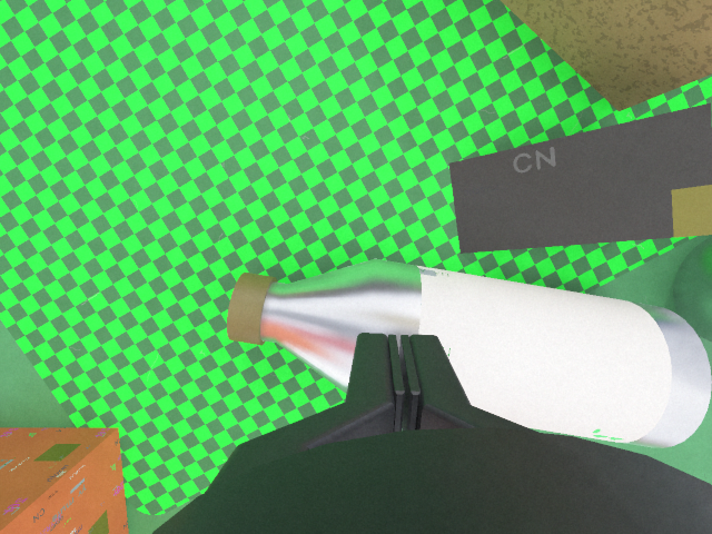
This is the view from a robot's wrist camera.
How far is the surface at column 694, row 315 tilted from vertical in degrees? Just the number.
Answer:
7
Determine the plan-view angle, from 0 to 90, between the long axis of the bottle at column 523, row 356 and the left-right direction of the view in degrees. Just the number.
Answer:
10
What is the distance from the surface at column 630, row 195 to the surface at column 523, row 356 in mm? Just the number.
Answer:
77
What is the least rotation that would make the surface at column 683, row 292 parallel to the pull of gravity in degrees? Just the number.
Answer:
7
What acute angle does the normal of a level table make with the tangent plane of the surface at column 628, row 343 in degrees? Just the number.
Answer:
55
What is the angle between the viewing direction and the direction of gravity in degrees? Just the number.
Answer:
8
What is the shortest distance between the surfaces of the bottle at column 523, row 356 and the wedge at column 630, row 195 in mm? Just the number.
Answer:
16
